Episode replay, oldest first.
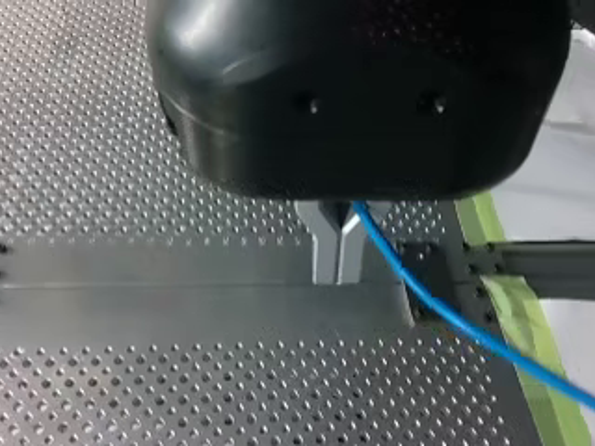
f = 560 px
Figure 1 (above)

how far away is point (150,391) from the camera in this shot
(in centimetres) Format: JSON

{"answer_cm": 50.6}

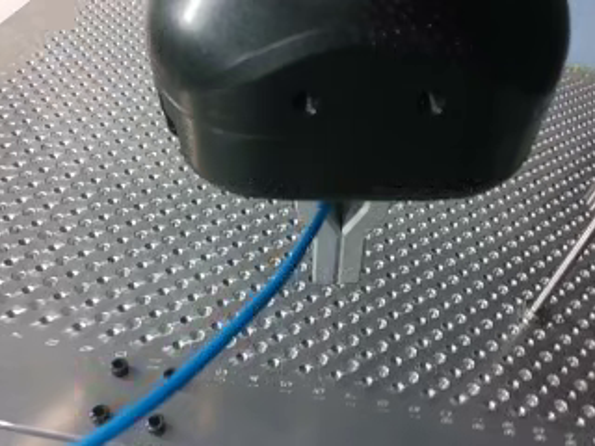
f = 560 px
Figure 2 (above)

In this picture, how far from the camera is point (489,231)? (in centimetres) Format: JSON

{"answer_cm": 49.9}

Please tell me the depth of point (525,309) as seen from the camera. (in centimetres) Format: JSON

{"answer_cm": 43.0}

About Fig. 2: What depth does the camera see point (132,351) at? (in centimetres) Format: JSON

{"answer_cm": 33.5}

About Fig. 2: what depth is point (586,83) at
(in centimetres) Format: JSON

{"answer_cm": 82.7}

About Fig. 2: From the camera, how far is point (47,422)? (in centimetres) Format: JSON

{"answer_cm": 29.3}

